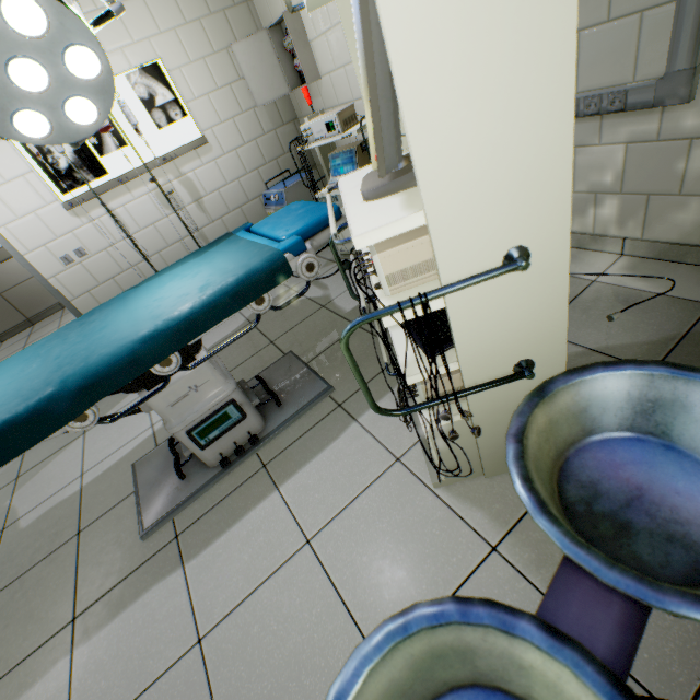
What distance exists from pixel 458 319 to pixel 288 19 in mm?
3438

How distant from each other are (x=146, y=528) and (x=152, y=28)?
3.91 metres

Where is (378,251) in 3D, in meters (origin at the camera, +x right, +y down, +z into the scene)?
(0.07, -0.24, 0.85)

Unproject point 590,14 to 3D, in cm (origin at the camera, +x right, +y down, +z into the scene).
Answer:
(107, -149, 155)

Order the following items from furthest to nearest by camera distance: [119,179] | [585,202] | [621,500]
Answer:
[119,179], [585,202], [621,500]

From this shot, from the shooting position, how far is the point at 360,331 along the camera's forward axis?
238cm

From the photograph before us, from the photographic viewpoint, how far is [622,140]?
1729 mm

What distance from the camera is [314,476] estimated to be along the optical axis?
165 centimetres

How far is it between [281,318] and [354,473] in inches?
66.0

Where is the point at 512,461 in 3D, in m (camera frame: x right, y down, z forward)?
(0.26, 0.18, 0.56)

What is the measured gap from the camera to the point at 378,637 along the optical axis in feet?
1.48

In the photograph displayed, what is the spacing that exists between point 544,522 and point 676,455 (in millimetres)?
323

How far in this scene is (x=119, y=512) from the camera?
1.92m

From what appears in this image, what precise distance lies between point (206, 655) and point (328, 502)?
2.16 ft

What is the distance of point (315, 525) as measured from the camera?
146 centimetres

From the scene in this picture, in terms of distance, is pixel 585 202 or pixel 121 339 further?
pixel 585 202

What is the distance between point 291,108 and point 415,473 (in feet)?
13.2

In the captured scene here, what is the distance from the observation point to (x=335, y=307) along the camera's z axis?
2.74 metres

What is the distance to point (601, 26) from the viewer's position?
1.55 metres

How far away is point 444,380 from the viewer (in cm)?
105

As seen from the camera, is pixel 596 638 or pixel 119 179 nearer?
pixel 596 638

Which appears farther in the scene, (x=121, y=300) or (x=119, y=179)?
(x=119, y=179)

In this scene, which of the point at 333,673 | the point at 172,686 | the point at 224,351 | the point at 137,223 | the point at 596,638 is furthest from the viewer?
the point at 137,223
